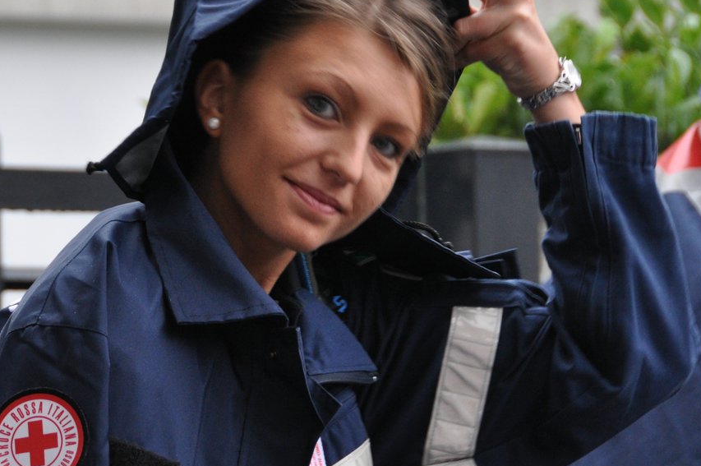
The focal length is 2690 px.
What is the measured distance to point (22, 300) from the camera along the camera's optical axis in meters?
3.49

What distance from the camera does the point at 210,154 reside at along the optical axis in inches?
156

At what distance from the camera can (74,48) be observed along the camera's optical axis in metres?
10.3

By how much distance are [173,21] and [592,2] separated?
7.51 meters

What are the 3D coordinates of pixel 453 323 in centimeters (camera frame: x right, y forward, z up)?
(16, 432, -15)

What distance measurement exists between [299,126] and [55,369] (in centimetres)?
62

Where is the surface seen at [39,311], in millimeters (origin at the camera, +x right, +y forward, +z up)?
(-387, 3347, -97)

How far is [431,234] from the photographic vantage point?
14.4 ft

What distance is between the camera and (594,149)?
4.18 m

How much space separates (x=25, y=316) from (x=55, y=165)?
22.5ft

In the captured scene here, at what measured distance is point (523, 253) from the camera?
6991mm

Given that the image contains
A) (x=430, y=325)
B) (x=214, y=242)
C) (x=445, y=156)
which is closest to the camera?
(x=214, y=242)

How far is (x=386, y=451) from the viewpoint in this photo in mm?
4281

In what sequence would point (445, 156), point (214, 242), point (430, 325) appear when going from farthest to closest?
point (445, 156)
point (430, 325)
point (214, 242)

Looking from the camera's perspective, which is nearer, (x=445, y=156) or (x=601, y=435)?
(x=601, y=435)

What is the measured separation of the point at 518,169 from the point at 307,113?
3.16 m

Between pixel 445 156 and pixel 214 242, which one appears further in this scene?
pixel 445 156

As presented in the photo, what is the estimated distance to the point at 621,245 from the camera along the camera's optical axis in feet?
13.5

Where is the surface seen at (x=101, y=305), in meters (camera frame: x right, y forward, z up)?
(-0.31, 3.37, -0.09)

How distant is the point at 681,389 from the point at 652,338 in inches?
54.1

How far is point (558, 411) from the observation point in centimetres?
420

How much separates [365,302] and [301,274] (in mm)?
224

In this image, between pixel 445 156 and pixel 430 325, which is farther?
pixel 445 156
